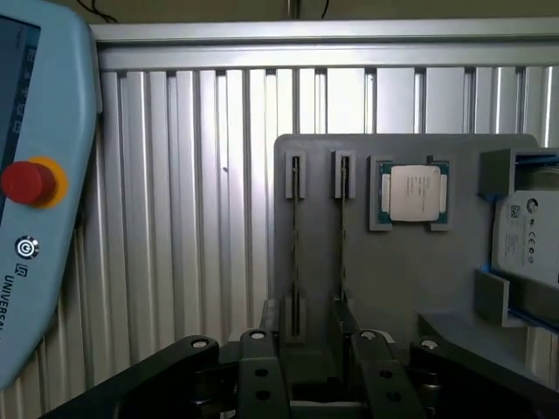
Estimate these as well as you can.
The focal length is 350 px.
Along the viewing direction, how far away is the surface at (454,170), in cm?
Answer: 25.9 centimetres.
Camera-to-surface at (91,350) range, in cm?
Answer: 29.6 centimetres.
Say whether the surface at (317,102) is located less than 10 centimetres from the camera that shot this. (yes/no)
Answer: No.
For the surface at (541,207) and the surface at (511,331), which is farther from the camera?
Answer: The surface at (511,331).
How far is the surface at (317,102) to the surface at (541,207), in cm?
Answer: 17.2 centimetres.
